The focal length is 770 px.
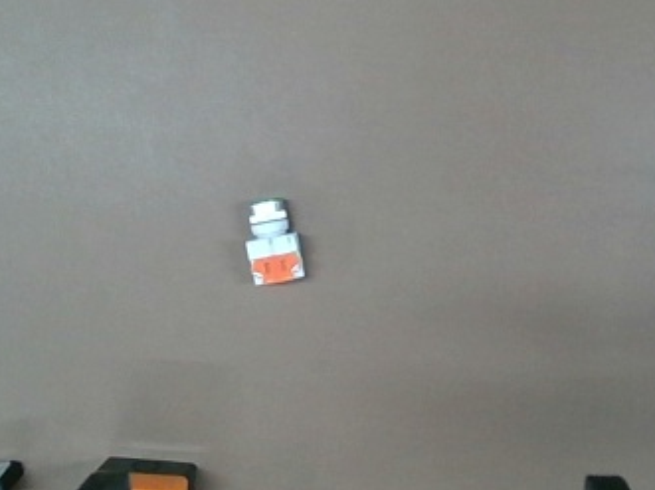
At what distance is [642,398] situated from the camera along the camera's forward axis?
0.60 m

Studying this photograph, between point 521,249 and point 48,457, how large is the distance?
0.40 m

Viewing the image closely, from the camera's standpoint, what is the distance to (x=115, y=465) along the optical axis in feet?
2.03

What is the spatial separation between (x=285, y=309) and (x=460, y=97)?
8.43 inches

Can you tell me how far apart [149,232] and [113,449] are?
17.3 centimetres

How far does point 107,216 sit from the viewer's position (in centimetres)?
60.8

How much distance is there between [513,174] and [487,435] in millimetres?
209

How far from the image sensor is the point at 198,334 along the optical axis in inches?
24.08

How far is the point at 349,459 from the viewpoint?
61.3 cm

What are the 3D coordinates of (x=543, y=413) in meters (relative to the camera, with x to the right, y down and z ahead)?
(0.173, 0.136, 0.604)

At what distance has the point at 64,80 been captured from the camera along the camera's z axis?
23.74 inches

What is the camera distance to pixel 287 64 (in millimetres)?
595

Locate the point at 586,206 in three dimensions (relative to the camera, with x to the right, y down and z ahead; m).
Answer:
(0.206, -0.031, 0.592)

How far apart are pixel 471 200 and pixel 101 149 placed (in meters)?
0.29

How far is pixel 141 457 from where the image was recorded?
2.035ft

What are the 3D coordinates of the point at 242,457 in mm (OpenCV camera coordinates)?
(-66, 167, 617)

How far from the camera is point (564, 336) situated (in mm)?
599

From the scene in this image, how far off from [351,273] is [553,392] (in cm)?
18.8
